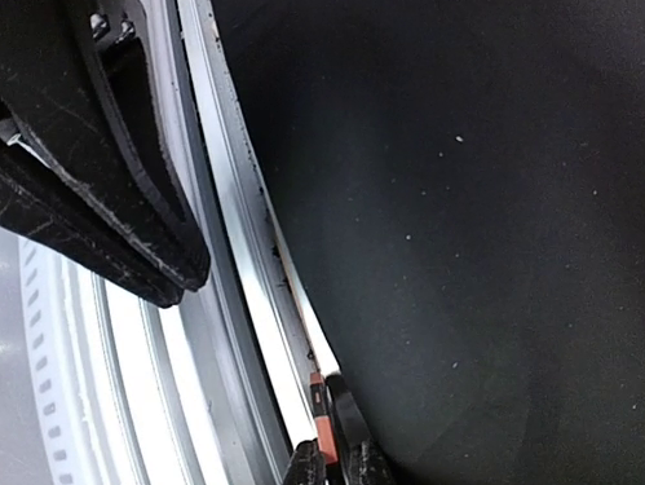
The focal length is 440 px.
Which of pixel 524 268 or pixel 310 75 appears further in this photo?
pixel 310 75

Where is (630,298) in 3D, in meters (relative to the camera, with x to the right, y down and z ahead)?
(0.053, 0.010, 0.063)

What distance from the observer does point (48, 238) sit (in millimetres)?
78

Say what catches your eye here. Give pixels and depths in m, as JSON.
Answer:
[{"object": "red-black poker chip", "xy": [323, 417], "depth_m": 0.088}]

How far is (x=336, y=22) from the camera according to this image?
0.343 ft

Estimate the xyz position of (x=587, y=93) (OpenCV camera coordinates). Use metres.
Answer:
(0.050, -0.028, 0.070)

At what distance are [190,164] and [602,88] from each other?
0.12 m

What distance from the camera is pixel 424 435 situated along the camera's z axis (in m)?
0.08

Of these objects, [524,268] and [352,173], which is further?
[352,173]

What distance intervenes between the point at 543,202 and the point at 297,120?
0.203 feet

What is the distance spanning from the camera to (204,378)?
0.385ft

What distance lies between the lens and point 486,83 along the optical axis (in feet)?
0.27

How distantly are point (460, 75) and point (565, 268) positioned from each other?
45 mm

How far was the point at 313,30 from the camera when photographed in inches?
4.28

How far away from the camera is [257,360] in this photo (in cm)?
12.1

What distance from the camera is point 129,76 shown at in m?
0.10

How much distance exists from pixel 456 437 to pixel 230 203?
0.09 m
